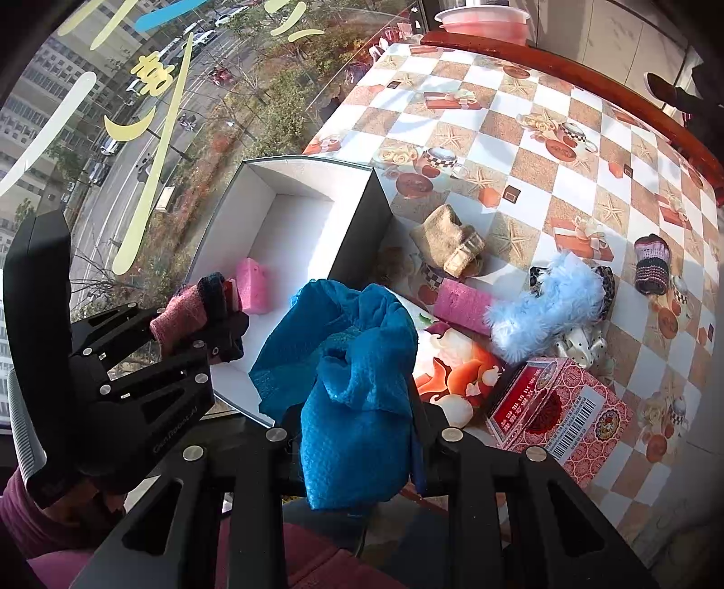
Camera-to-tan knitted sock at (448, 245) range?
10.9 inches
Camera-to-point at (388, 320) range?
4.0 inches
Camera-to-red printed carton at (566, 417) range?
5.2 inches
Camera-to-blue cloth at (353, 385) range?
3.3 inches
